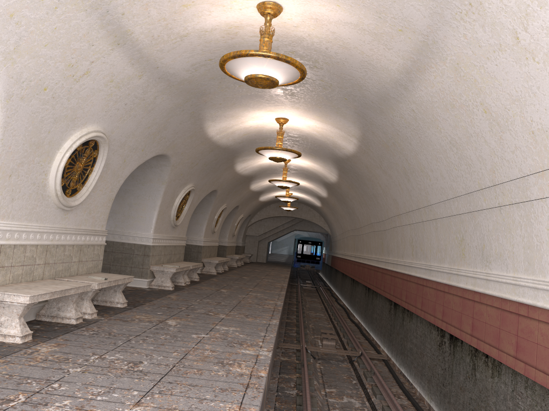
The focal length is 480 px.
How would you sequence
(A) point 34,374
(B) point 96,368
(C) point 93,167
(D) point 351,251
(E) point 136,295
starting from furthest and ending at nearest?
(D) point 351,251 > (E) point 136,295 > (C) point 93,167 > (B) point 96,368 > (A) point 34,374

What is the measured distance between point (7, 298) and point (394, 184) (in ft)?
23.1

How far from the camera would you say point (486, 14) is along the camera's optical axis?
3.84 meters

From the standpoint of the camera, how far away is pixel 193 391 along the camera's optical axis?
397cm

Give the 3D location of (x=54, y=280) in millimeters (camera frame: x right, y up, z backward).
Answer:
(-2960, -1006, -6394)

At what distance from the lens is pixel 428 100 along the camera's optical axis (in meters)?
5.80

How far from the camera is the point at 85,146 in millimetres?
6559

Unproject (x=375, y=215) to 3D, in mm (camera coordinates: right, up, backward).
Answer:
(2718, -268, -12854)

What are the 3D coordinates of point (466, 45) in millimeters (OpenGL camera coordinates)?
(1756, 1471, -4356)

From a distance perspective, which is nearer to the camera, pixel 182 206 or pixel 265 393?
pixel 265 393

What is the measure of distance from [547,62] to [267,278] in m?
15.0

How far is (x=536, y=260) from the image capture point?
4493mm

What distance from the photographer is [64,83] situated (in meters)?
5.35

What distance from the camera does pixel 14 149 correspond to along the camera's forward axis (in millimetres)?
5206

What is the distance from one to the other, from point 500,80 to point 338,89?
356 cm

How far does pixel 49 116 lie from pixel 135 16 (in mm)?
1549

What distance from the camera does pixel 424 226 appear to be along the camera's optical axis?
8338 mm

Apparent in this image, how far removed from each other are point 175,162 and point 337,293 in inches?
646

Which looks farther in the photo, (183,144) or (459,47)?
(183,144)

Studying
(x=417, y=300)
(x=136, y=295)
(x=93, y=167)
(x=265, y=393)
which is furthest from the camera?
(x=136, y=295)

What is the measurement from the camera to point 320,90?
7992 millimetres

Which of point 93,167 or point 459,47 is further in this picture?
point 93,167

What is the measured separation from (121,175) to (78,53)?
333cm
